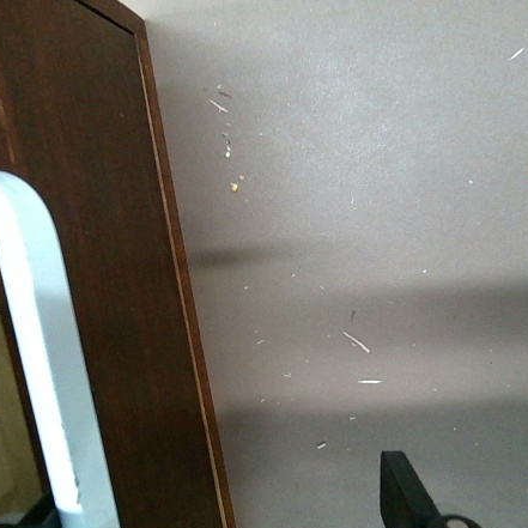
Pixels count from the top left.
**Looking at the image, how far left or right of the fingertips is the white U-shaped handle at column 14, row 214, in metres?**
left: 0.050 metres

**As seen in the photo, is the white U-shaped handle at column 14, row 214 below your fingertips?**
no

